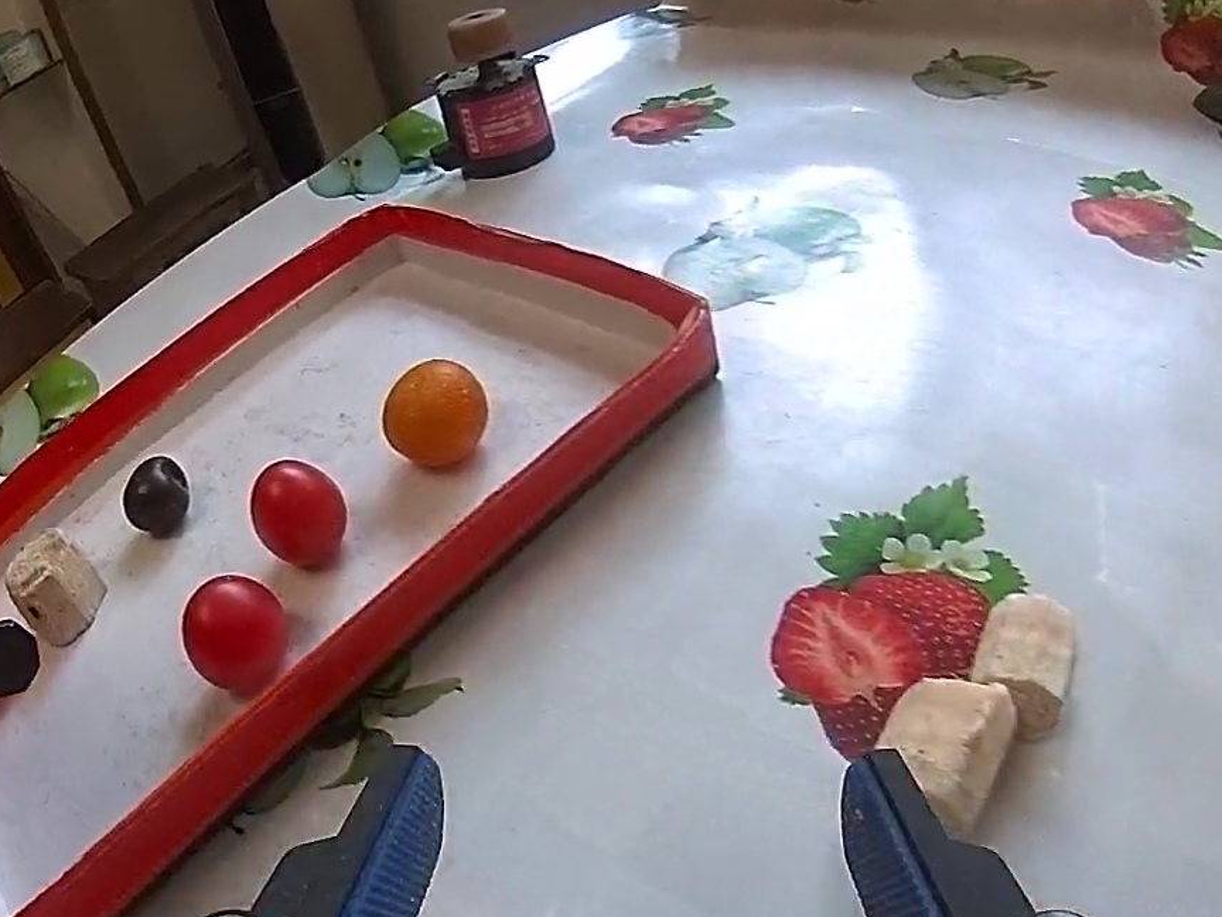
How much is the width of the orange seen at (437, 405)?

3.4 cm wide.

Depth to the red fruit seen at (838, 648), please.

I'd estimate 21.6 cm.

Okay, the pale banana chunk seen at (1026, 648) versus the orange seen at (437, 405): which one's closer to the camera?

Pretty sure it's the pale banana chunk.

